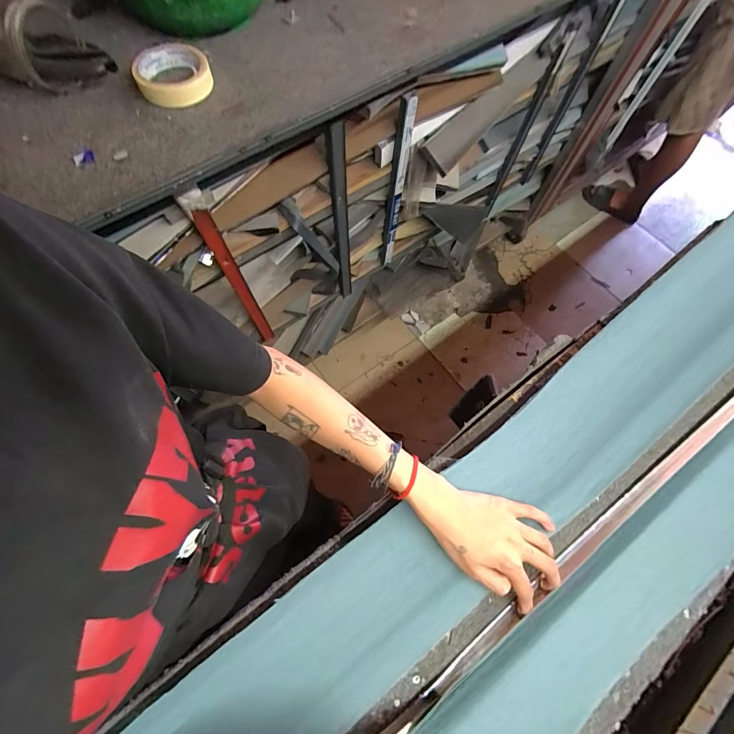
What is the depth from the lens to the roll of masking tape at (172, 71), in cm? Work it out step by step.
Edge pixels: (131, 74), (212, 74)
Physical size across the view ≈ 10.7 cm
Apparent size = 212 - 131 = 81 px
Focal length ≈ 390 px
Depth = focal length × physical size / apparent size = 390 × 10.7 / 81 = 51.5 cm
